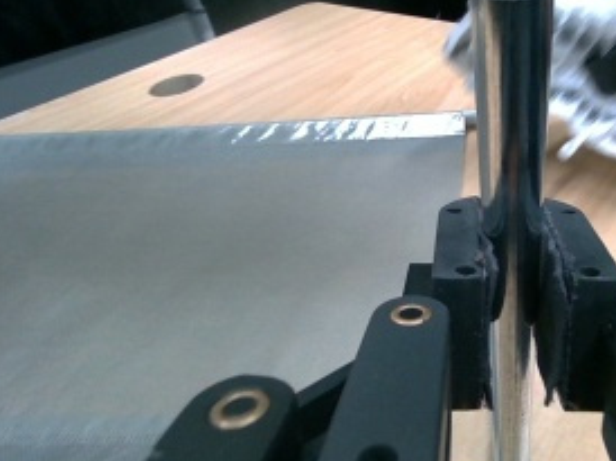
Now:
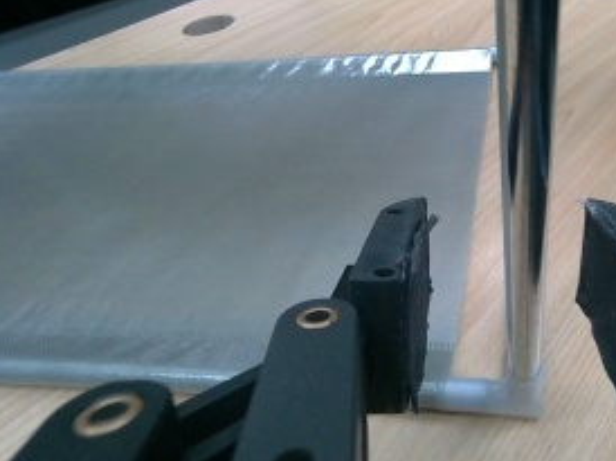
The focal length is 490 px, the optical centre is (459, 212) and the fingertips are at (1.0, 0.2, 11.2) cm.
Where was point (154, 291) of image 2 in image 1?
[116, 387]
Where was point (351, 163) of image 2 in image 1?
[324, 238]
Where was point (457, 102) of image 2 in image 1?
[432, 168]
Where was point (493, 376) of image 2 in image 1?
out of view
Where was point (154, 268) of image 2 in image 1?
[116, 361]
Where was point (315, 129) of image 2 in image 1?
[286, 200]
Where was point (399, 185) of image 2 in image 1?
[376, 259]
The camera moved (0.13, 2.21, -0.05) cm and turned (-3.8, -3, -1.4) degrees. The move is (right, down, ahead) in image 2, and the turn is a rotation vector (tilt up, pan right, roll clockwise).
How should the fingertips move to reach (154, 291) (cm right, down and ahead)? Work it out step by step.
In image 1: (116, 387)
Lens distortion: small
With the camera's turn undone = (116, 387) rotated by (3.8, 3, 1.4) degrees = (156, 338)
Parallax in y = 338 − 291 = 47 px
Pixels from centre = 338 − 212 = 126 px
Depth = (focal length × move down − pixels from centre × move ahead) / parallax = (490 × 2.21 − 126 × (-0.05)) / 47 = (1082.9 − (-6.3)) / 47 = 1089.2 / 47 = 23.2 cm
Right of the camera ≈ -14.6 cm
Down from the camera ≈ 3.8 cm
From the fingertips = (right, down, depth) − fingertips = (-14.6, 3.8, 23.2) − (1.0, 0.2, 11.2) = (-15.6, 3.6, 12.0) cm
Would the fingertips close on that exact spot? no
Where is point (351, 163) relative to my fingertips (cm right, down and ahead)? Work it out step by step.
In image 1: (324, 238)
Lens distortion: small
With the camera's turn undone = (324, 238) rotated by (3.8, 3, 1.4) degrees = (351, 202)
Parallax in y = 202 − 163 = 39 px
Pixels from centre = 202 − 212 = -10 px
Depth = (focal length × move down − pixels from centre × move ahead) / parallax = (490 × 2.21 − (-10) × (-0.05)) / 39 = (1082.9 − 0.5) / 39 = 1082.4 / 39 = 27.8 cm
Right of the camera = (x − centre x) × depth / focal length = (351 − 459) × 27.8 / 490 = -6.1 cm
Down from the camera = (y − centre y) × depth / focal length = (163 − 212) × 27.8 / 490 = -2.8 cm
From the fingertips = (right, down, depth) − fingertips = (-6.1, -2.8, 27.8) − (1.0, 0.2, 11.2) = (-7.1, -3.0, 16.6) cm
Would the fingertips close on that exact spot? no
